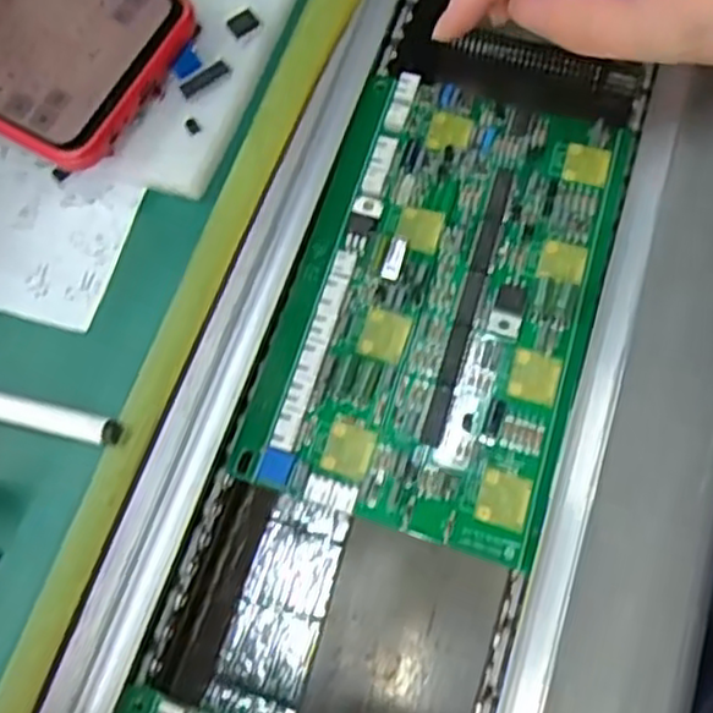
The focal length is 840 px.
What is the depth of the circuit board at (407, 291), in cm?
28.3
